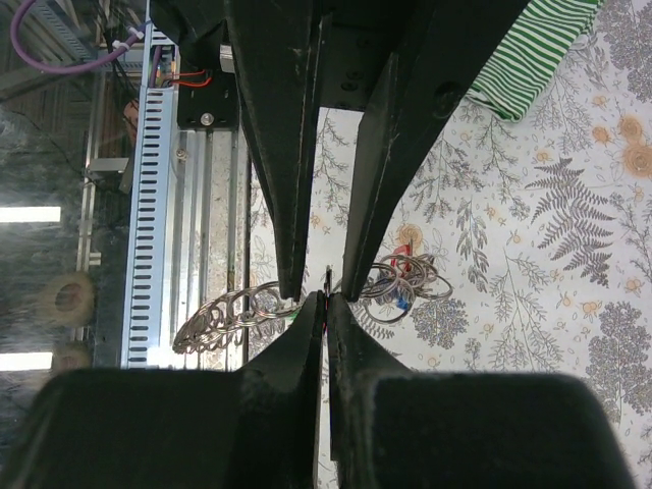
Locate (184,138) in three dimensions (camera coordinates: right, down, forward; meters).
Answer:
(-0.169, -0.130, 0.464)

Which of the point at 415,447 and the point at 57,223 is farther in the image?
the point at 57,223

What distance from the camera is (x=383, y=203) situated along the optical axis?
0.12 meters

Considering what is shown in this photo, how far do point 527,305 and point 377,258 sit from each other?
174mm

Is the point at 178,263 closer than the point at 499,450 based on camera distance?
No

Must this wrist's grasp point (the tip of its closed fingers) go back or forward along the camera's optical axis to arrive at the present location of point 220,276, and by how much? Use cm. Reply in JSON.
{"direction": "forward", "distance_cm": 28.8}

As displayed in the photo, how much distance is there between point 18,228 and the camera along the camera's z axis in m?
0.44

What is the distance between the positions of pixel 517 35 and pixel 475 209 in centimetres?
22.8

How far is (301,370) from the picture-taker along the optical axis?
0.08 meters

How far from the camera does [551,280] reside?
1.464ft

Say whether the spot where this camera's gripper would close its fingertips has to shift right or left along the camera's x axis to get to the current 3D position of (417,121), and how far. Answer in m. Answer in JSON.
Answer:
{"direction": "right", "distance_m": 0.024}

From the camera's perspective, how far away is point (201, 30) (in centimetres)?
38.7

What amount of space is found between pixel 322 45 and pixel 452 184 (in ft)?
1.30

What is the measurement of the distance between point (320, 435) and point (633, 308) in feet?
1.64

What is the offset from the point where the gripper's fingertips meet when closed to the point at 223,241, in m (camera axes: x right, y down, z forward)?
(-0.117, -0.027, 0.294)

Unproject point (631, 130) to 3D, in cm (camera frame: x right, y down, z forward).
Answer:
(36.7, -14.4, 48.0)

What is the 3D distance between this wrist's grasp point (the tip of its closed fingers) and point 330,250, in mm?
297

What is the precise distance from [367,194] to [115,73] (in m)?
0.48

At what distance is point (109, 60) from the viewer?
0.46 meters

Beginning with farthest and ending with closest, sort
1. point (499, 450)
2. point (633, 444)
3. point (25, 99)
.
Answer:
point (25, 99), point (633, 444), point (499, 450)

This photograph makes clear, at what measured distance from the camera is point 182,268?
437 mm

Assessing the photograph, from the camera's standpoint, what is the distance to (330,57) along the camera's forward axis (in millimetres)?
130

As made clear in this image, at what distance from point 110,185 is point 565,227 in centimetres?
52.5

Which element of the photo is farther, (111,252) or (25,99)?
(25,99)

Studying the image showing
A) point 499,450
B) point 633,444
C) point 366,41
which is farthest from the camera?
point 633,444

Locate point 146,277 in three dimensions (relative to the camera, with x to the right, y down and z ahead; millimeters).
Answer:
(-201, 31, 435)

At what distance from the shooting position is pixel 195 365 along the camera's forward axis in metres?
0.42
